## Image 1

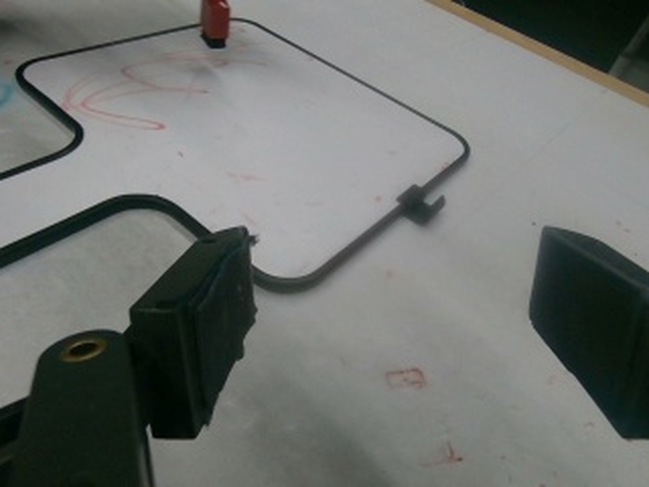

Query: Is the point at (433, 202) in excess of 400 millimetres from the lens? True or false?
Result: false
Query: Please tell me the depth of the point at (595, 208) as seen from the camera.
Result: 235 millimetres
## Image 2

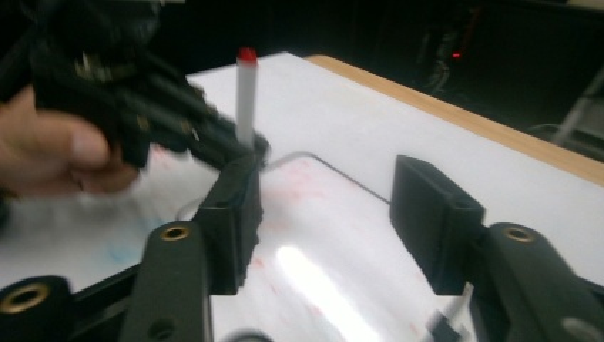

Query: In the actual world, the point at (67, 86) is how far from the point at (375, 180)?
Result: 257 millimetres
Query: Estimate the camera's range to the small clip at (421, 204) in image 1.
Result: 207 millimetres
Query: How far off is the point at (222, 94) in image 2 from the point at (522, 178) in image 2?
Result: 391 millimetres
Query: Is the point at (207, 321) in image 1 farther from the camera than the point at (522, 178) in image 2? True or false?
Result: false
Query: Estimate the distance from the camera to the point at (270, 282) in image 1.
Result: 168 millimetres
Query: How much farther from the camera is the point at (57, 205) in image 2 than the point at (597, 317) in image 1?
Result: 189 millimetres
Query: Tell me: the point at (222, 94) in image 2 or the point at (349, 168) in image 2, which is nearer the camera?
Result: the point at (349, 168) in image 2
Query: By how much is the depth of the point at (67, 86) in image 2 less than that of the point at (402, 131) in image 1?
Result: 83 millimetres
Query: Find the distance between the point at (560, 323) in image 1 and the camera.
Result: 87 millimetres
